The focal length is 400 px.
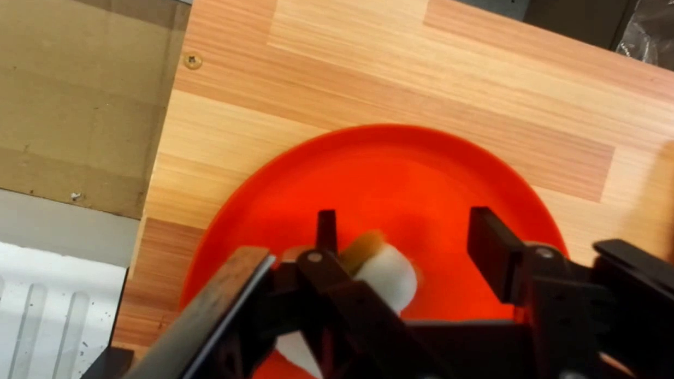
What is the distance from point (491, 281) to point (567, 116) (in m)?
0.12

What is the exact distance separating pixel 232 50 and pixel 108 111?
0.14 m

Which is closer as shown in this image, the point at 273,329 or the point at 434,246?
the point at 273,329

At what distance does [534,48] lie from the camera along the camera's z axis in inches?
8.17

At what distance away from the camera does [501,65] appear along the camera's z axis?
20.6 cm

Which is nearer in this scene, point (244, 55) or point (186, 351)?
point (186, 351)

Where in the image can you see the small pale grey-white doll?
(391, 277)

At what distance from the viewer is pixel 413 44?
7.86 inches

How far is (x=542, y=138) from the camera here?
21.2cm

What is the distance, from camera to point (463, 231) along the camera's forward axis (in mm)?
207

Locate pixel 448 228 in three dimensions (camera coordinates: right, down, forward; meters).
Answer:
(0.058, 0.020, 0.206)

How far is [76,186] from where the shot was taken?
0.28 metres

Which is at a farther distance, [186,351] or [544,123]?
[544,123]

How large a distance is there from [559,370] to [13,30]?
0.34 metres

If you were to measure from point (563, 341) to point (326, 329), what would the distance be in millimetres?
56

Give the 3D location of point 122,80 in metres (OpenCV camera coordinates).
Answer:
(-0.145, -0.074, 0.272)

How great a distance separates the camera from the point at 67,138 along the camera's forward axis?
0.907 feet

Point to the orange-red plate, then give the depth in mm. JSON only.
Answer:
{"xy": [395, 160], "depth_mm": 200}

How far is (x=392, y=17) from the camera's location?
0.20 meters
